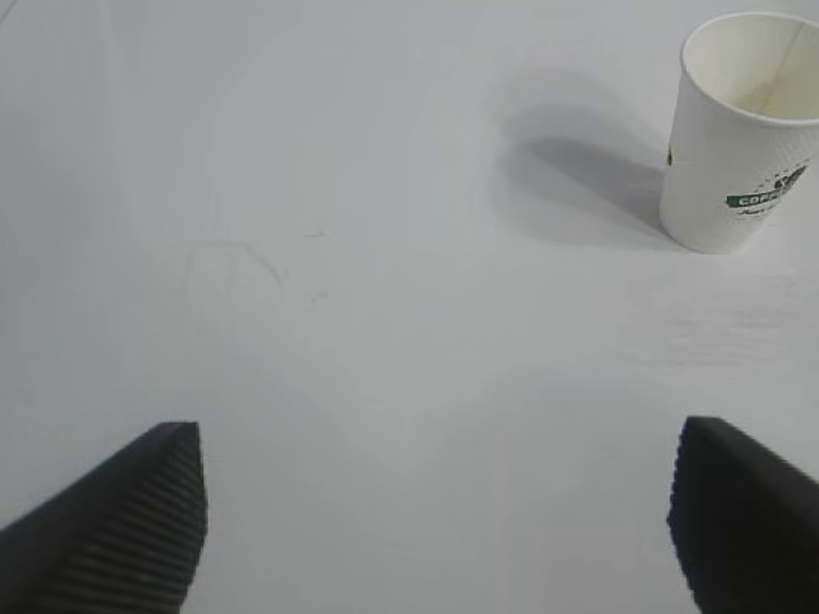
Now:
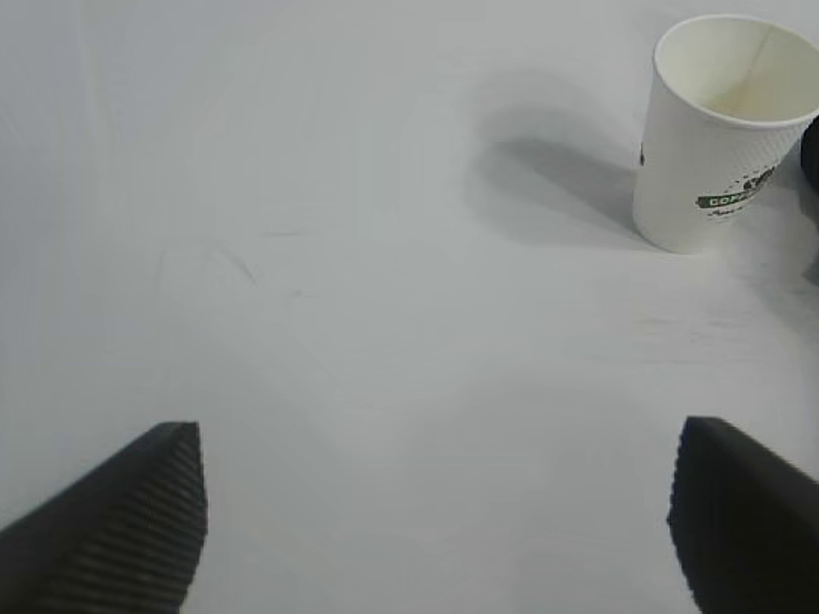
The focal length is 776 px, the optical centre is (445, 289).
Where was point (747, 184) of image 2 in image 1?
[777, 183]
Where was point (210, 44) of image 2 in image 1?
[237, 48]
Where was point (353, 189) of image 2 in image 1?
[379, 190]
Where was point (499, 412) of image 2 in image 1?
[527, 413]
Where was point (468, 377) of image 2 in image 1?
[495, 379]
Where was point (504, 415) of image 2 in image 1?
[531, 416]
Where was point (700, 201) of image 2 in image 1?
[729, 200]
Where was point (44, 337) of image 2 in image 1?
[76, 338]
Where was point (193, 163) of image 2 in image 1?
[221, 166]
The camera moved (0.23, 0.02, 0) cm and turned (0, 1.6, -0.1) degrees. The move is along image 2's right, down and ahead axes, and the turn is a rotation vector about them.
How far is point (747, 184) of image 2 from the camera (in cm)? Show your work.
Match in image 1: (777, 183)
Lens distortion: small
Without the rotation = (777, 183) rotated by (0, -1.6, 0.1) degrees = (752, 185)
Parallax in x = 752 - 747 = 5 px, too small to triangulate
Depth ≈ 39.3 cm
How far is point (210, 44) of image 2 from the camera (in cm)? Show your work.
Match in image 1: (237, 48)
Lens distortion: small
Without the rotation = (237, 48) rotated by (0, -1.6, 0.1) degrees = (214, 46)
Parallax in x = 214 - 210 = 4 px, too small to triangulate
Depth ≈ 55.2 cm
